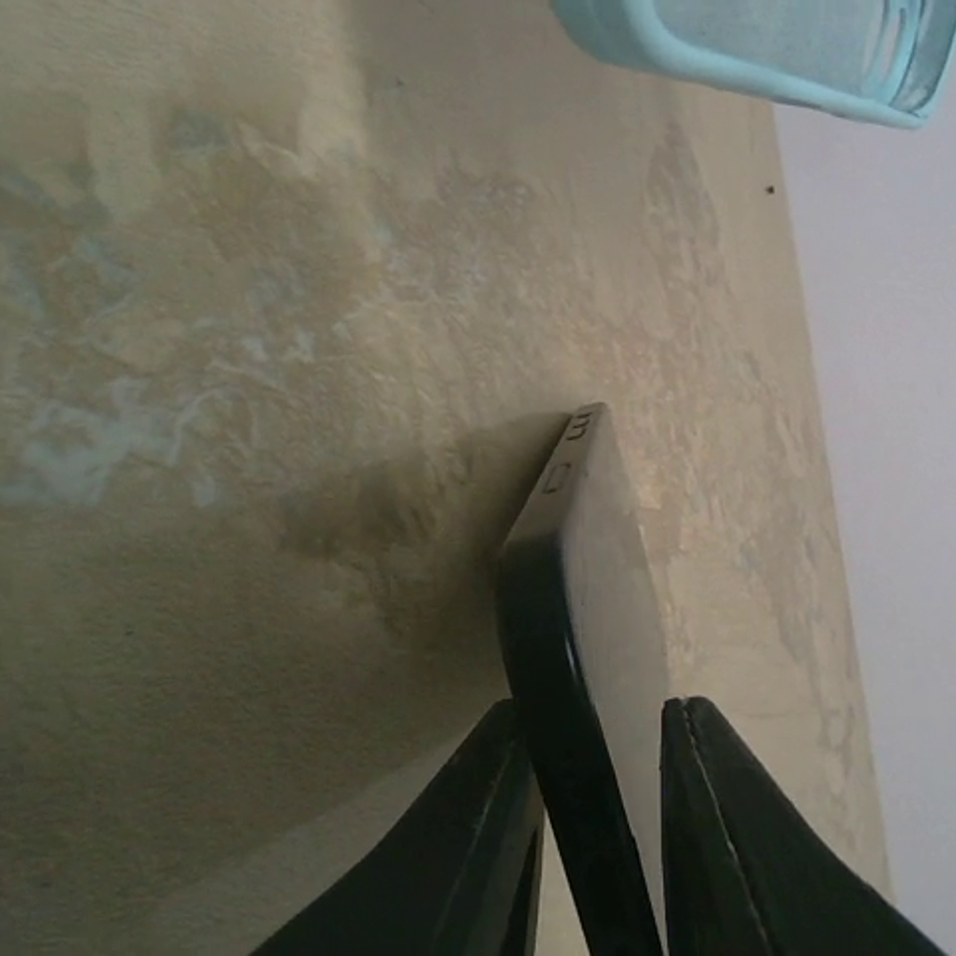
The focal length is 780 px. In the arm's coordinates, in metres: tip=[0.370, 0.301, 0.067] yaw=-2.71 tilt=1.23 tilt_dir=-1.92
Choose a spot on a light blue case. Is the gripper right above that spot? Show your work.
Light blue case: at (865, 60)
Spot straight below the gripper: (282, 732)
Offset right in the image ~ 0.042 m
Offset up in the image ~ 0.124 m
Image right, in the arm's axes = (cos(yaw), sin(yaw)) = (cos(-2.71), sin(-2.71)) = (-0.908, -0.418)
Image up, in the arm's axes = (-sin(yaw), cos(yaw)) = (0.418, -0.908)
Move = offset right * image right + offset up * image up = 0.042 * (-0.908, -0.418) + 0.124 * (0.418, -0.908) = (0.014, -0.130) m
Goal = tip + move = (0.370, 0.301) + (0.014, -0.130) = (0.384, 0.171) m
Distance to move = sqrt(0.014**2 + (-0.130)**2) = 0.131 m
Lined up (within 0.02 m)? 0.131 >= 0.02, so no
